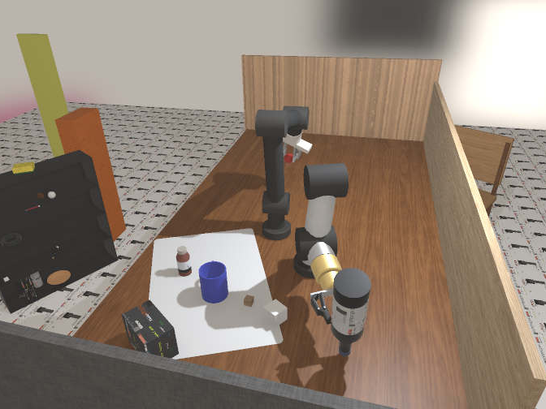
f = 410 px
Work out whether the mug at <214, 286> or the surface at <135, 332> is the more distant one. Looks like the mug at <214, 286>.
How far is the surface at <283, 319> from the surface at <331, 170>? About 447 millimetres apart.
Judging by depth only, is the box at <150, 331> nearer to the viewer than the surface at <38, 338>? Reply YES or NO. NO.
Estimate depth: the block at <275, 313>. It's 1148 millimetres away.
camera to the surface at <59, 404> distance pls Around 734 millimetres.
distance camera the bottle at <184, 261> The camera is 1327 millimetres from the bottle at <184, 261>.
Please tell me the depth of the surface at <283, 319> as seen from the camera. 1180 millimetres from the camera.
